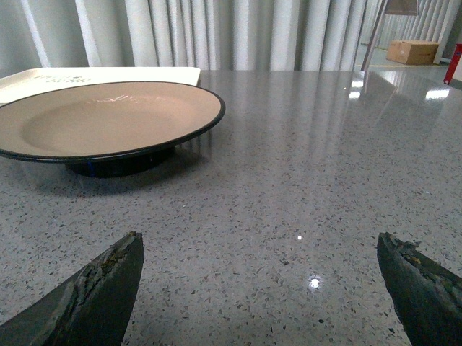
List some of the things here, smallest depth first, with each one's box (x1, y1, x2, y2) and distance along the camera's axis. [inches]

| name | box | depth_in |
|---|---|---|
| brown bowl | [0, 81, 225, 168] | 12.6 |
| white curtain | [0, 0, 366, 71] | 25.9 |

